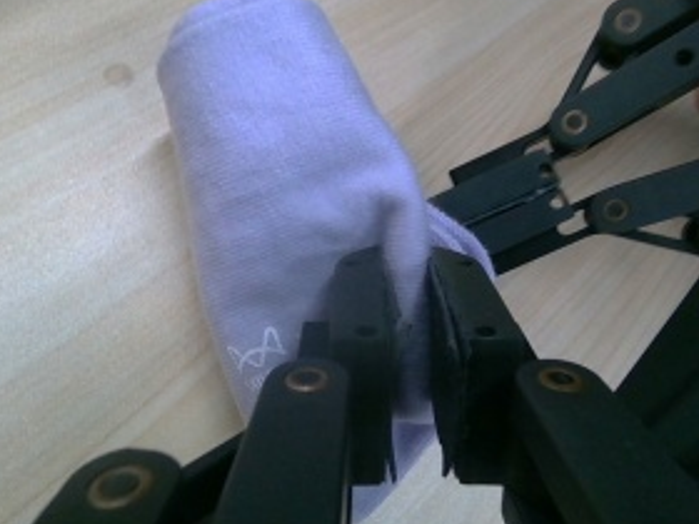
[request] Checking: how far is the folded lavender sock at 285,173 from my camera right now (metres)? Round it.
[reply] around 0.09 metres
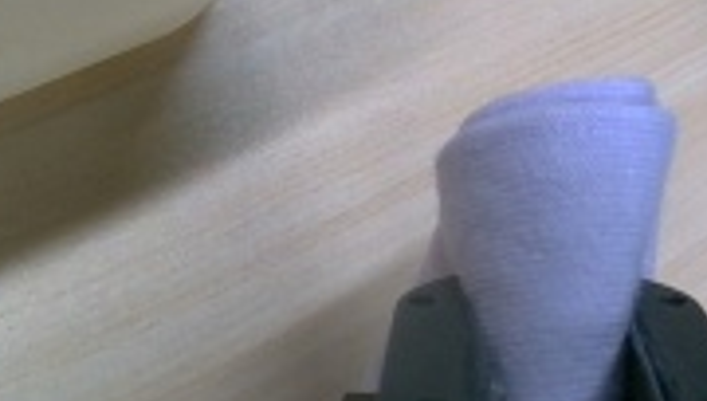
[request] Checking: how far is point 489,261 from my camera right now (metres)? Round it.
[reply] around 0.09 metres
